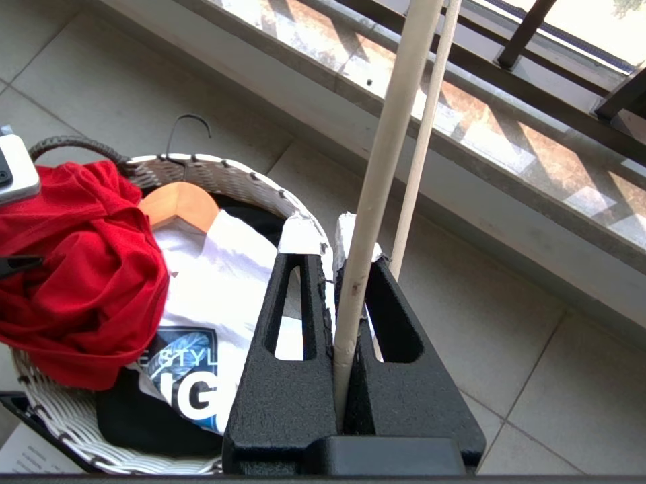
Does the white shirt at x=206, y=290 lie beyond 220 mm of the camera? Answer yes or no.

Yes

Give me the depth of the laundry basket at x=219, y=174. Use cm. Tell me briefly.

The laundry basket at x=219, y=174 is at a depth of 51.7 cm.

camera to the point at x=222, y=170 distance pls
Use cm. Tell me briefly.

The estimated depth of the point at x=222, y=170 from the camera is 51.0 cm.

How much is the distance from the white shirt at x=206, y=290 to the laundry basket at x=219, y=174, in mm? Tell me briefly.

From the white shirt at x=206, y=290 to the laundry basket at x=219, y=174 it is 146 mm.

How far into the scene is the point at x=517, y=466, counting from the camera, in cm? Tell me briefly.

The z-distance from the camera to the point at x=517, y=466 is 74.3 cm.

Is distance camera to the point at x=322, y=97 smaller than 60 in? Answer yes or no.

Yes

